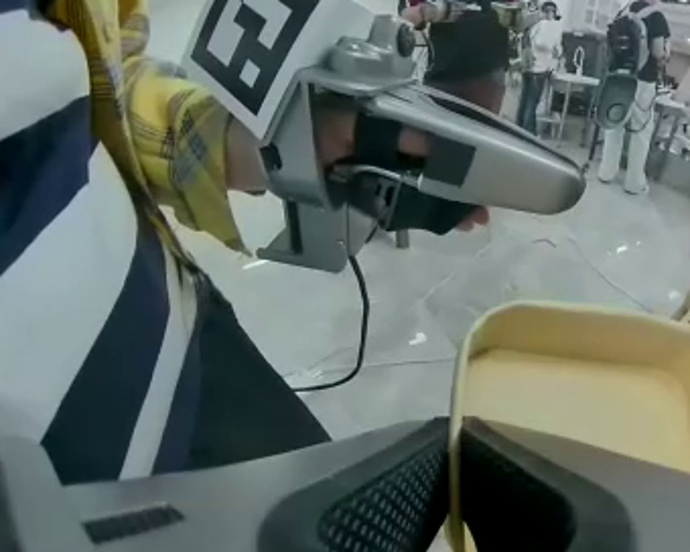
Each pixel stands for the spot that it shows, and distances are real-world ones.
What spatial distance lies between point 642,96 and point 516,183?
261.3 cm

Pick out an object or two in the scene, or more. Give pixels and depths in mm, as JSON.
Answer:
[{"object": "container", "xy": [617, 408], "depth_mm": 102}]

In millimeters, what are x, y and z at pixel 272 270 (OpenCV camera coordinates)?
(-354, -25, 1580)

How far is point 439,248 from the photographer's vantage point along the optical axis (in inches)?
59.36

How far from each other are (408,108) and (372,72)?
0.097 ft

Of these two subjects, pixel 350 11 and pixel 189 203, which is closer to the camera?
pixel 350 11

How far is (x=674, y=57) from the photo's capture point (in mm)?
1568

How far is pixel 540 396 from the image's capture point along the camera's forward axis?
11.6 centimetres

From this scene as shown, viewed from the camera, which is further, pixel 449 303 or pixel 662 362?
pixel 449 303

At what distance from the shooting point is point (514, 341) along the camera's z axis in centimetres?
12.6

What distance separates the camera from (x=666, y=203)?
151.3cm

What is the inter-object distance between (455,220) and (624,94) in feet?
8.48

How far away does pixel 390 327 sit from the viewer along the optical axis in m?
1.16

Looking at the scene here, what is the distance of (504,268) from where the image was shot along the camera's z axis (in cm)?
130.8

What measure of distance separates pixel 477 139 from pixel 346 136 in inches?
2.29

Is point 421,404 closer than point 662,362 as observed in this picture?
No

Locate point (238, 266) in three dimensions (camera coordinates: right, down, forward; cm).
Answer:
(-55.3, -4.7, 166.6)

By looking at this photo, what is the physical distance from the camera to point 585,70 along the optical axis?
2.35m
